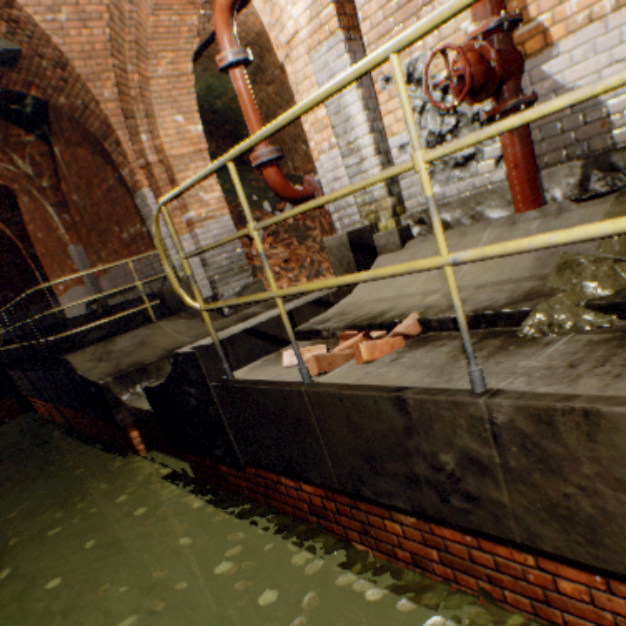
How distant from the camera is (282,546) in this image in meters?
4.39

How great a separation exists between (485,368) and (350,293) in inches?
103

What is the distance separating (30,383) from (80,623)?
5.16 meters

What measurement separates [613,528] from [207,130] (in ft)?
48.1

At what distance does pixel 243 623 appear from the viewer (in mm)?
7111

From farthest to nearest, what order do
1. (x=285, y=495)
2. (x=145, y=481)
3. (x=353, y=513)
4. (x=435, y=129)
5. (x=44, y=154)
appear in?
1. (x=44, y=154)
2. (x=145, y=481)
3. (x=435, y=129)
4. (x=285, y=495)
5. (x=353, y=513)

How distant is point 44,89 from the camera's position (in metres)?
8.85

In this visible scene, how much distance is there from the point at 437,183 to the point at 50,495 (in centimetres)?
1403

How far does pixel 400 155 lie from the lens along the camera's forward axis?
4.96 m

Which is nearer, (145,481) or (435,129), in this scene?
(435,129)

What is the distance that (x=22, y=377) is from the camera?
1249 cm

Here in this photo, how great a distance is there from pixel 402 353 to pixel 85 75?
7151 millimetres

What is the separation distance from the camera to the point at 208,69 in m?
11.9

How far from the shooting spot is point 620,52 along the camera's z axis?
11.2 feet

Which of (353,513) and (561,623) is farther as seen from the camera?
(353,513)

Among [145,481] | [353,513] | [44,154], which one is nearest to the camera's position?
[353,513]

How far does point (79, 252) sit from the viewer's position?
13.0m

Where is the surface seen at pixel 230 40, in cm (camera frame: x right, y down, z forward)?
(-83, -277, 608)

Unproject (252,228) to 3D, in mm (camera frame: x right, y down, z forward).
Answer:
(-320, -432, 3018)

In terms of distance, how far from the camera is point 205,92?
13505mm

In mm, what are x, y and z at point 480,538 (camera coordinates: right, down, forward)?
(812, 1096, 2407)

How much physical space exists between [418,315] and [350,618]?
243cm

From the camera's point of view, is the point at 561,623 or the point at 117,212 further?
the point at 117,212
